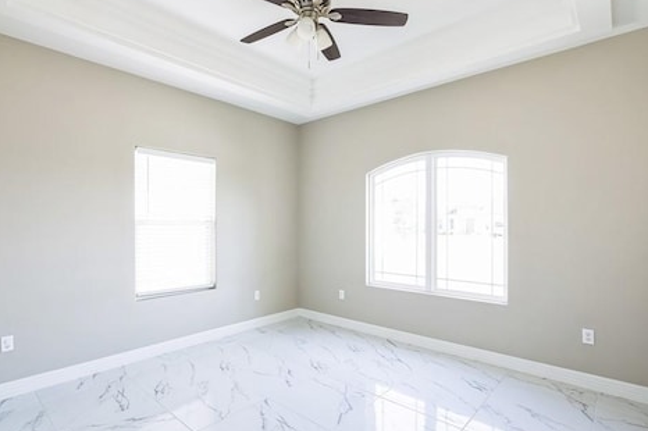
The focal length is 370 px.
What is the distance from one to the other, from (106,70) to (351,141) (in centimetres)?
276

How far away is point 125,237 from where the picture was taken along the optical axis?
344cm

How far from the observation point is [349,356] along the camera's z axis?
3.73 metres

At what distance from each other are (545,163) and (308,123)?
9.63 ft

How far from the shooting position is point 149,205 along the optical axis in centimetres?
368

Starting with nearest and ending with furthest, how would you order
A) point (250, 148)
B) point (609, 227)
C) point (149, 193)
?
point (609, 227), point (149, 193), point (250, 148)

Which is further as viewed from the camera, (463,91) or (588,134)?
(463,91)

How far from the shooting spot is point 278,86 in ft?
13.8

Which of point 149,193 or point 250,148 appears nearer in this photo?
point 149,193

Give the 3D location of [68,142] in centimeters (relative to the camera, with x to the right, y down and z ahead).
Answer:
(-221, -63, 308)

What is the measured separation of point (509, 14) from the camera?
3237mm

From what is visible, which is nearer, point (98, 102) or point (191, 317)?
point (98, 102)

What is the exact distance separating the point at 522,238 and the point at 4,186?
14.3 ft

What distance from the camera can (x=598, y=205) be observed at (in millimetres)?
3164

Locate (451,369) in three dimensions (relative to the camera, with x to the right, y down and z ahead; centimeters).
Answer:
(115, 141, 345)

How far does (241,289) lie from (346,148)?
2.23 meters

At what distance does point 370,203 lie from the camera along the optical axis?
4.64 m

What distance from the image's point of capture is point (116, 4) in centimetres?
282

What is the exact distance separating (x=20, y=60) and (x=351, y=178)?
344 centimetres

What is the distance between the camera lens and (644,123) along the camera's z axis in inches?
118

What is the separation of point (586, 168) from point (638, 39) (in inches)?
39.0

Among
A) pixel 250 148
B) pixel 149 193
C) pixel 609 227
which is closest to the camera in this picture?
pixel 609 227

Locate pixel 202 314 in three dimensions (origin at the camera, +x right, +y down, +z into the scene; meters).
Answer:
(-1.38, 1.12, 4.05)
